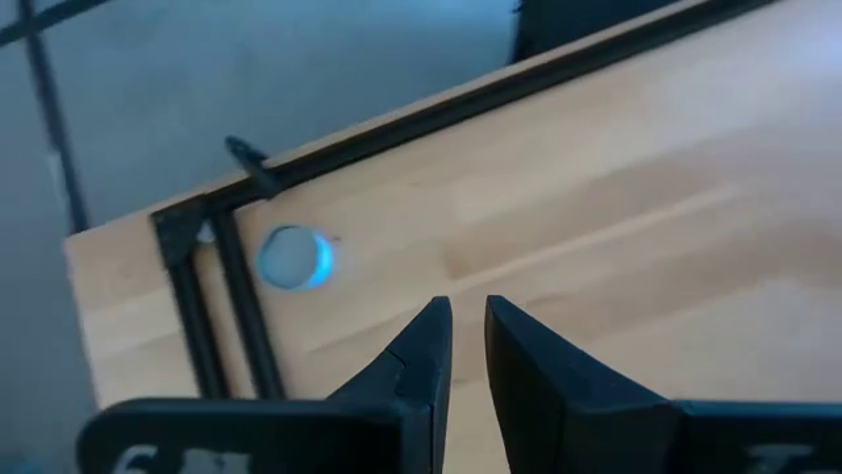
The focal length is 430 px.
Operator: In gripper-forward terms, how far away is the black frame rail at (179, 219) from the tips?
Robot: 31.2 cm
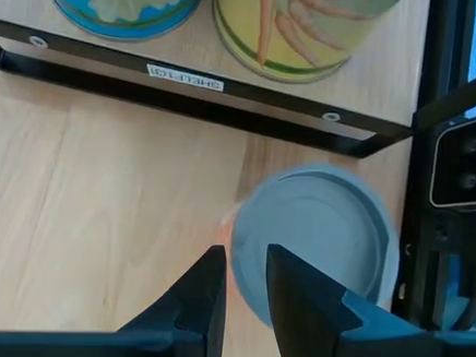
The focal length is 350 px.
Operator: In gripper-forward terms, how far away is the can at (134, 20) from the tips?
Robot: 5.2 cm
